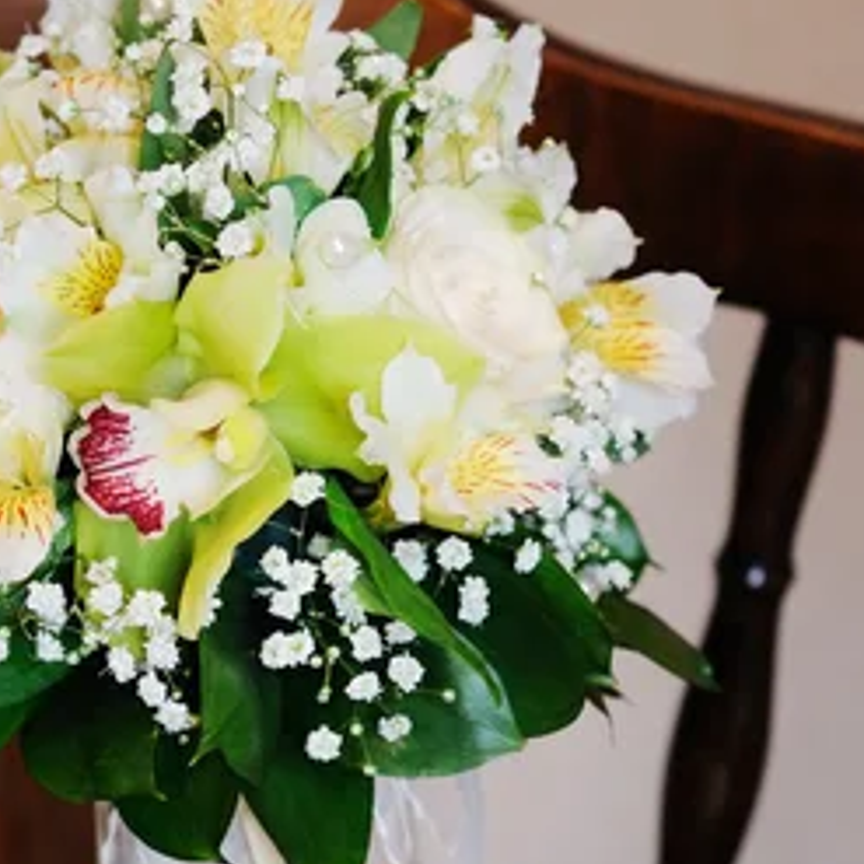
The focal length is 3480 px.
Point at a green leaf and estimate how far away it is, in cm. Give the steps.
Location: (442, 662)
Edges: (334, 480), (473, 767)
Size in the image = sqrt((473 - 334)**2 + (767 - 480)**2) = 319 px
Actual size ~ 7.1 cm
Depth = focal length * actual size / size in the image = 3480 * 7.1 / 319 = 77.5 cm
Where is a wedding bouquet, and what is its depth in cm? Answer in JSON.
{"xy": [218, 638], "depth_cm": 76.7}
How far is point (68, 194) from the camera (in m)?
0.766
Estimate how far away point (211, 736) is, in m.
0.750
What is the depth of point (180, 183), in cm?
75.0
